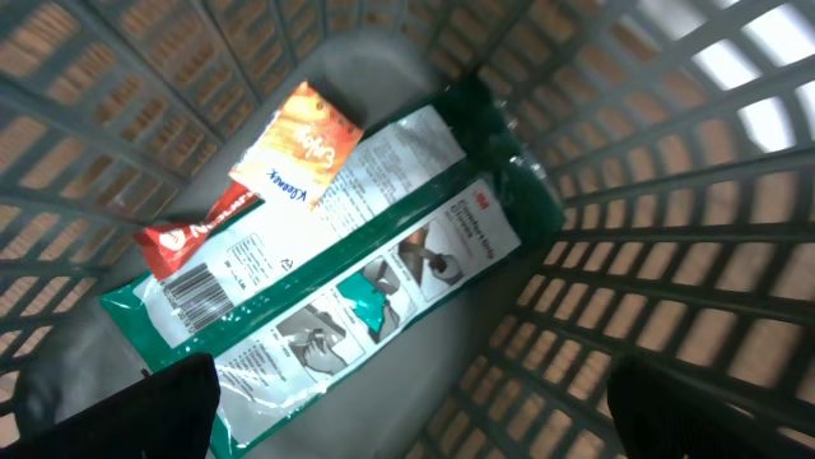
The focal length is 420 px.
If this photo were printed as a transparency, would the red wrapper appear on the right or left when viewed face-down?
right
If y increases upward from the bottom of the image, is the y of the orange packet near (287, 167) minus the y of the red wrapper positive or negative?
positive
Looking from the bottom of the picture upward, is the red wrapper seen earlier than the orange packet near (287, 167)?
yes
Which sideways direction, left or right, would bring the gripper nearer to the orange packet near (287, 167) as the camera sees it?
left
Would rotating the camera to the left push the red wrapper further from the centre of view?
no
